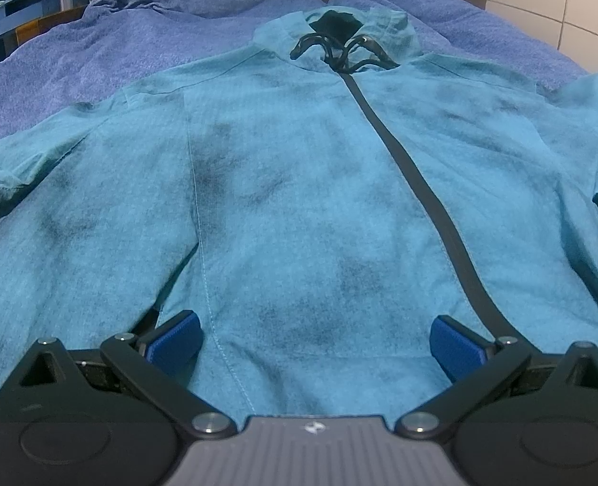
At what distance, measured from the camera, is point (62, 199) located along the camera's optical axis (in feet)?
0.70

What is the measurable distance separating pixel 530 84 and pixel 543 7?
4.279 ft

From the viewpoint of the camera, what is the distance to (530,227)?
257 millimetres

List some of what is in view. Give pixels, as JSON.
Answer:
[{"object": "dark zipper", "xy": [420, 182]}, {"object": "blue bedspread", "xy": [82, 58]}, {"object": "large teal zip-up hooded jacket", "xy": [305, 182]}]

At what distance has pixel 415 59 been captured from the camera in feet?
1.81

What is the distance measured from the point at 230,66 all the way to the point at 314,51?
0.15 m

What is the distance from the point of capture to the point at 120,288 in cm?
17.1

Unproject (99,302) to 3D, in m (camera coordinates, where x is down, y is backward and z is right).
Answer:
(0.031, -0.161, -0.103)

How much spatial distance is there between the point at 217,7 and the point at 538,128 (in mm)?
1450

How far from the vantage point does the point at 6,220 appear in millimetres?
189

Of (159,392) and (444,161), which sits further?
(444,161)

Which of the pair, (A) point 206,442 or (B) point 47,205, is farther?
(B) point 47,205

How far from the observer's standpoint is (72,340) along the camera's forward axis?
139 mm

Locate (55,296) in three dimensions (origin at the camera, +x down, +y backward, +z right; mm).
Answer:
(29, -157, -131)

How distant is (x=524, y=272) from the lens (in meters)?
0.23

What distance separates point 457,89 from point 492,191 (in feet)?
0.86

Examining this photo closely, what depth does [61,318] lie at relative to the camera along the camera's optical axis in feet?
0.49

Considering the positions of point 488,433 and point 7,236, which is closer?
point 488,433
